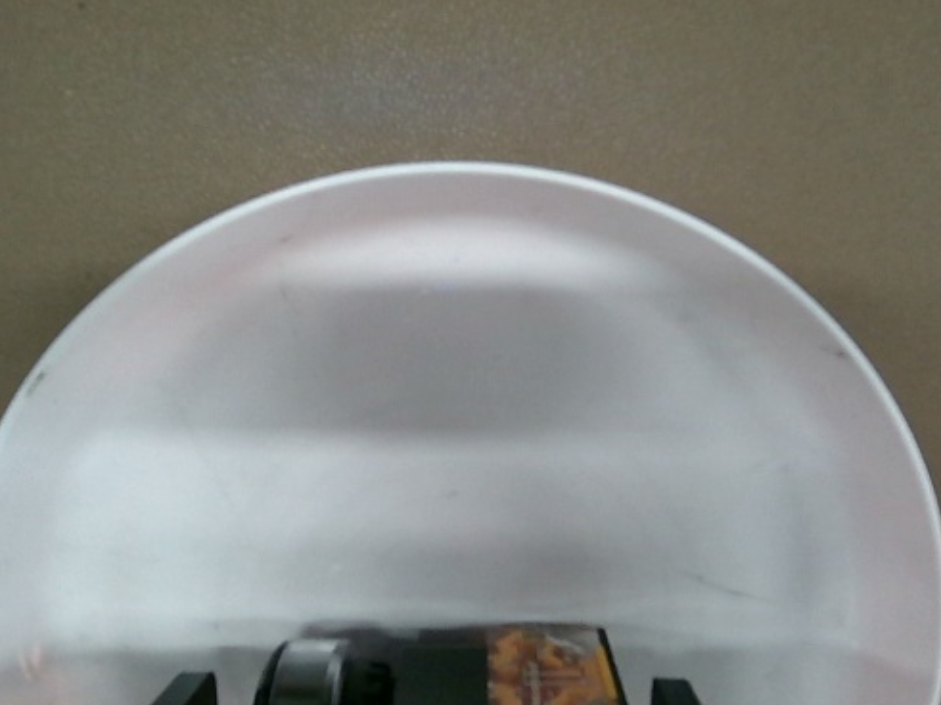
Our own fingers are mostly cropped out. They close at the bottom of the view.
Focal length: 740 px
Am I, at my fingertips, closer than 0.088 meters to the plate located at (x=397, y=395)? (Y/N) Y
